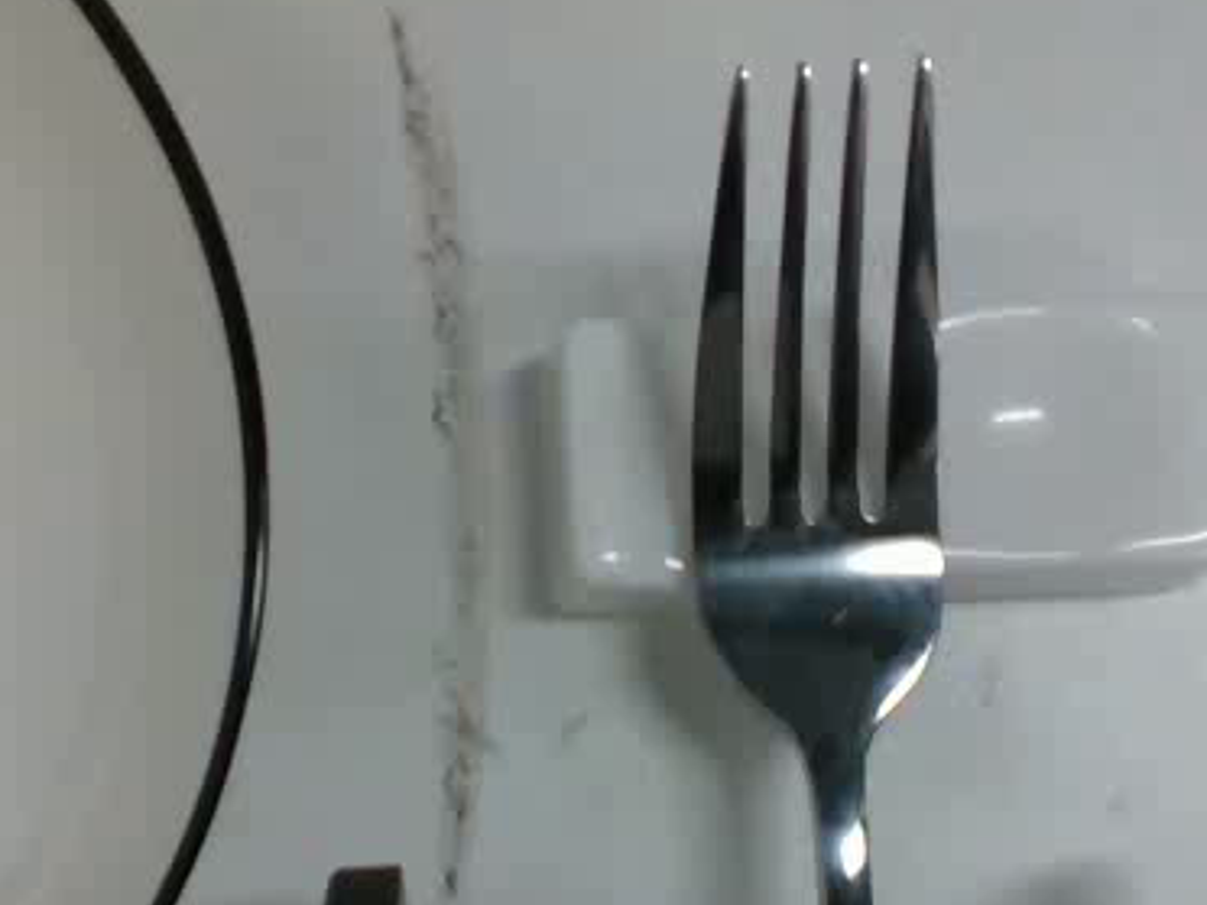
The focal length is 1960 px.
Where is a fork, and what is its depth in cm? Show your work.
Pixel: (816, 601)
Edges: (714, 642), (935, 637)
Span in the image = sqrt((935 - 714)^2 + (642 - 637)^2) = 221 px
Physical span ≈ 2.5 cm
Distance from the camera = focal length * physical span / span in the image = 1960 * 2.5 / 221 = 22.2 cm
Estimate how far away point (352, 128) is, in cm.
23.9
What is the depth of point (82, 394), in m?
0.222
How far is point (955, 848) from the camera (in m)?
0.238
